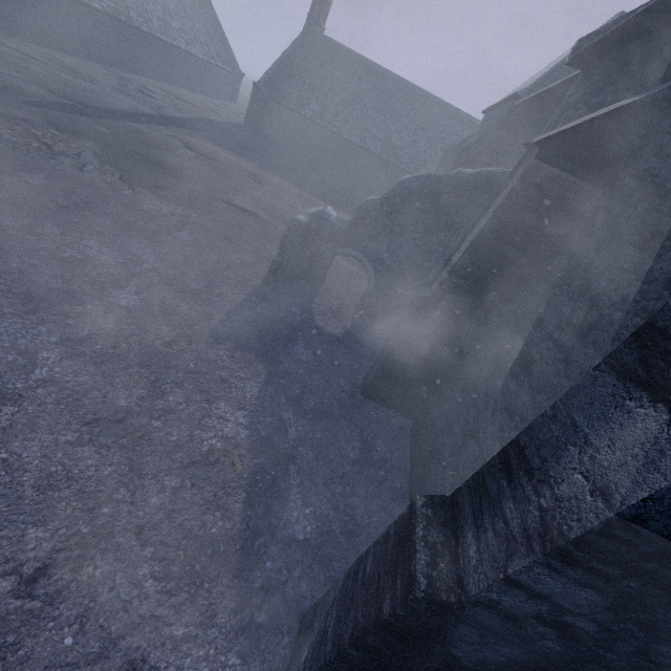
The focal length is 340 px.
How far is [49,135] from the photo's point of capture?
10.0 m

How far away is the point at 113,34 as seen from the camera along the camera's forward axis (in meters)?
23.4

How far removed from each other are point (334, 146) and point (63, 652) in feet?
106

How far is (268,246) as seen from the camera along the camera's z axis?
10438mm

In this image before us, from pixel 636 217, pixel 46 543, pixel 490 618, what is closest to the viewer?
pixel 490 618

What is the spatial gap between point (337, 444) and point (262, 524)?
1749mm

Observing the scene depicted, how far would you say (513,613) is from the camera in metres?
1.60

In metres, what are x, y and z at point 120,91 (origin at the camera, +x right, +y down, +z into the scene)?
(-12.07, -13.66, 18.80)

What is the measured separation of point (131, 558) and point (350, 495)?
2641 mm

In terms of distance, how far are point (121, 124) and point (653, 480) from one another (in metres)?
18.8

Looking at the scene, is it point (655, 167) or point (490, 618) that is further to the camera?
point (655, 167)

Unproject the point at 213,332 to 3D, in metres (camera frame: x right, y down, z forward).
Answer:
(-2.25, -0.05, 6.18)

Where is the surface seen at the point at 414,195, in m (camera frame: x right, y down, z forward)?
(1.86, -3.30, 7.90)

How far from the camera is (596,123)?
394 centimetres

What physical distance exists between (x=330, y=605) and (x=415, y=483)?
2.67 metres

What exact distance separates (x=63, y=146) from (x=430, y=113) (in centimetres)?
3038

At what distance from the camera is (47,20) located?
19.5 meters

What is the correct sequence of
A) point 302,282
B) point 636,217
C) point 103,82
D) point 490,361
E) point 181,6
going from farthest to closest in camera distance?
point 181,6
point 103,82
point 302,282
point 490,361
point 636,217

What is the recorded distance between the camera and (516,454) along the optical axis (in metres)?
1.78

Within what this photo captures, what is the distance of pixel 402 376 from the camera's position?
619 centimetres

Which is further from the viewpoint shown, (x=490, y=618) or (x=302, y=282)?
(x=302, y=282)

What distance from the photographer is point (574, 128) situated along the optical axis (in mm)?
4004

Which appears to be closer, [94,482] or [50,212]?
[94,482]
